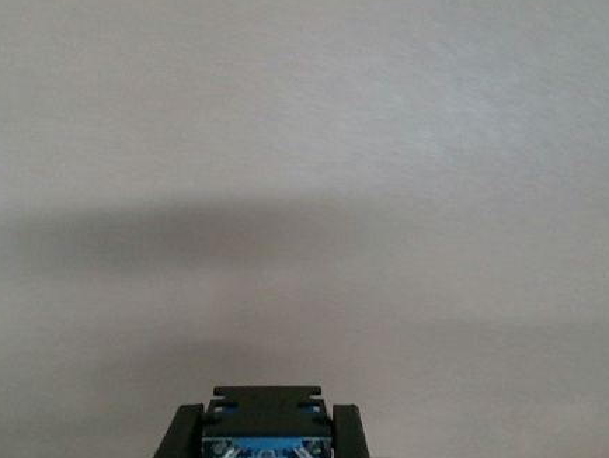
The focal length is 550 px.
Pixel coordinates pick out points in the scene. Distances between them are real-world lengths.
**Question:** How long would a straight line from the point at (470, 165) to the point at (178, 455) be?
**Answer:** ~7 inches

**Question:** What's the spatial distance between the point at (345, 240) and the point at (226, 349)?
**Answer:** ~3 inches

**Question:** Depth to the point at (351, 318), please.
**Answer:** ~10 inches

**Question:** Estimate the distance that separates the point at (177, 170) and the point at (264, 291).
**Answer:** ~3 inches

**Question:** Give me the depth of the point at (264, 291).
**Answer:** ~10 inches

